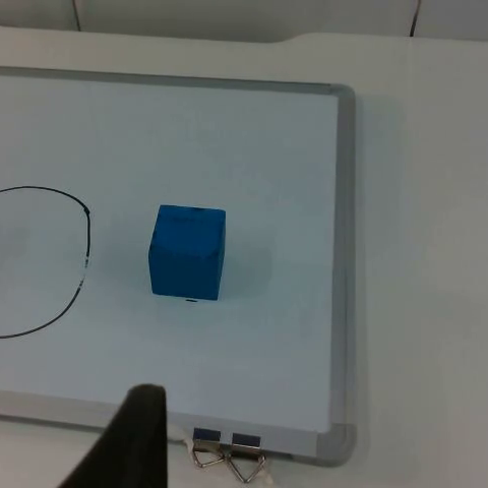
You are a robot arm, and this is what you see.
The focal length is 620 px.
In this picture, how far from the camera is the whiteboard? Answer: 0.593 metres
If you stretched a string from the black drawn circle near (28, 187) straight to the blue cube near (187, 246), how long would it be? Answer: 0.198 metres
Does the blue cube measure less than 0.1 metres from side to side? Answer: yep
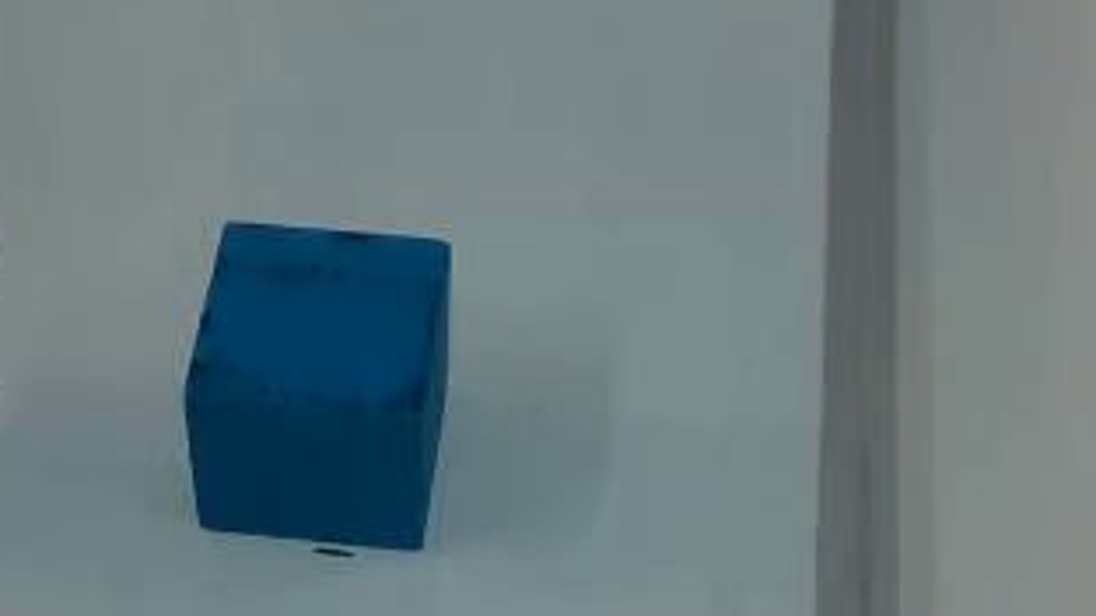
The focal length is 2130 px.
In this picture, how far from the camera is the whiteboard? Answer: 0.579 metres
If you stretched a string from the blue cube near (320, 358) straight to the whiteboard near (530, 33), how long would it be? Answer: 0.177 metres
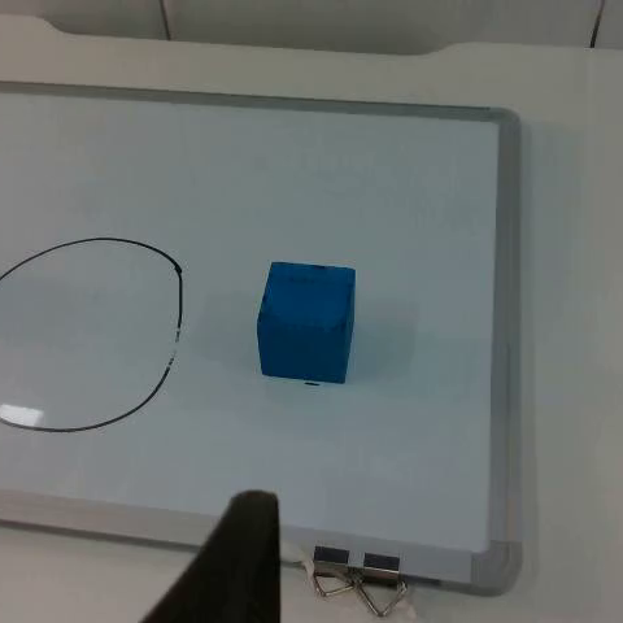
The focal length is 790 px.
In this picture, how far from the camera is the black drawn circle? Answer: 0.561 metres
If you stretched a string from the whiteboard near (110, 340) straight to the black drawn circle near (104, 239), how long would it be? Answer: 0.096 metres
